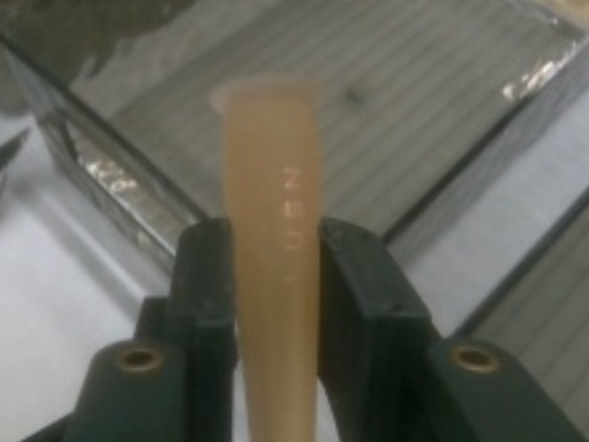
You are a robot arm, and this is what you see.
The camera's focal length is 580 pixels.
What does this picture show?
A dark gripper's jaws are on either side of an upright tan object, with shallow ridged metallic-looking trays on a pale surface behind it.
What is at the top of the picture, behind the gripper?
It is a shallow, shiny tray with a ridged grey bottom.
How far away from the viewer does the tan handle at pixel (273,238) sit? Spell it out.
Eight centimetres.
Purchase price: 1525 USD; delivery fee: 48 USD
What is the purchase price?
The purchase price is 1525 USD.
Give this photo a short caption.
Tan object between dark gripper jaws
